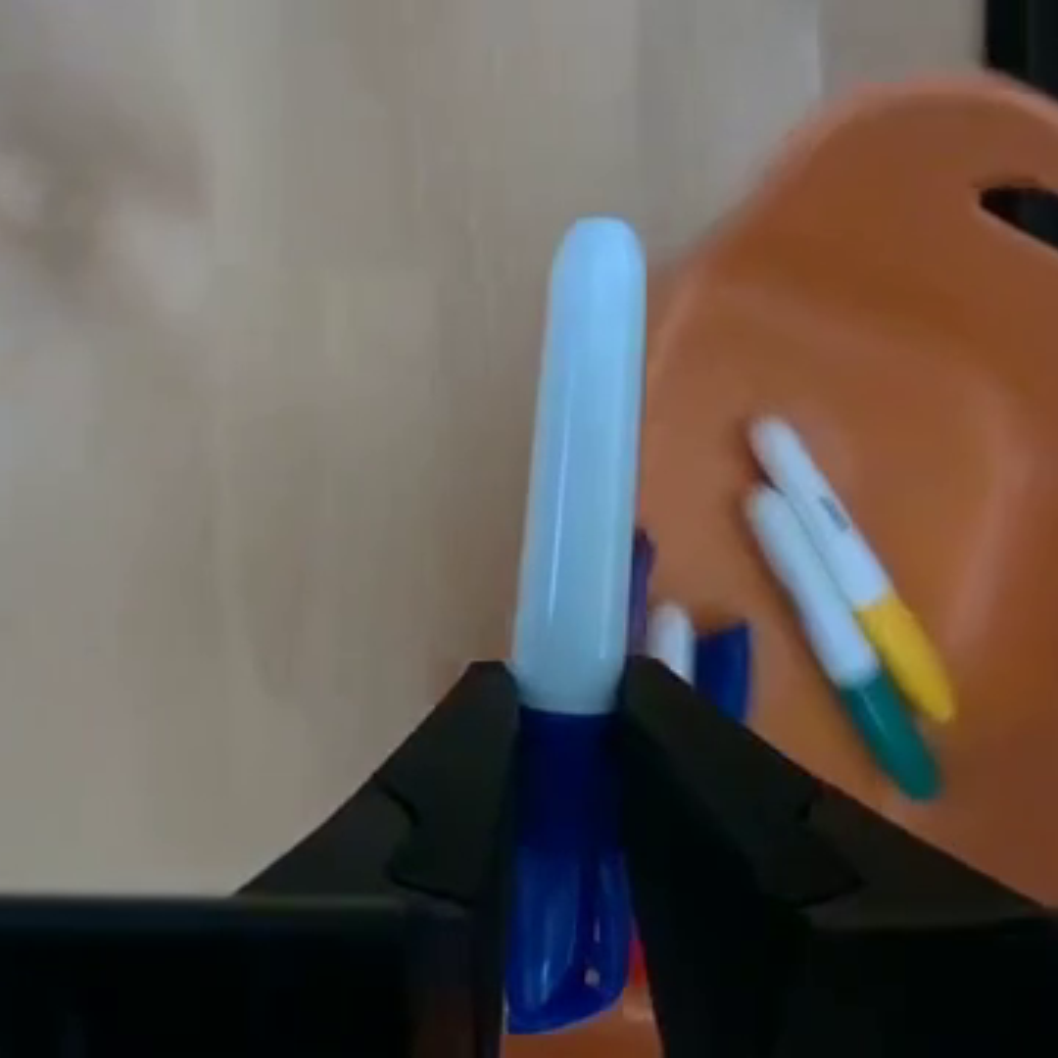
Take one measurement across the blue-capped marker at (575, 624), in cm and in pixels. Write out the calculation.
True size ≈ 1.1 cm
Edge pixels: (516, 623), (625, 626)
Size in the image = √((625 - 516)² + (626 - 623)²) = 109 px
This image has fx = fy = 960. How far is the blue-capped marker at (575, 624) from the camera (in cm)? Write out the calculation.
Depth = focal length × true size / size in the image = 960 × 1.1 / 109 = 9.7 cm
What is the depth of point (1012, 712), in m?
0.223
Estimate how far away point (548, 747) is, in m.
0.093
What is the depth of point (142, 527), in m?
0.193
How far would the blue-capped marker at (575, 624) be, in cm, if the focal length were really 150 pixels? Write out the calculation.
Depth = focal length × true size / size in the image = 150 × 1.1 / 109 = 1.5 cm
